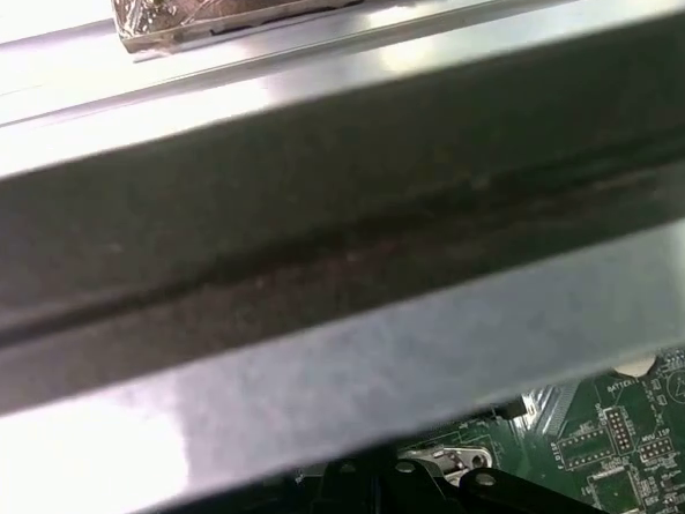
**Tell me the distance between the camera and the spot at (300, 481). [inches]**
5.0

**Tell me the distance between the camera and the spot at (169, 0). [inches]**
8.2

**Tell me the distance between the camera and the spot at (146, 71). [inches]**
8.4

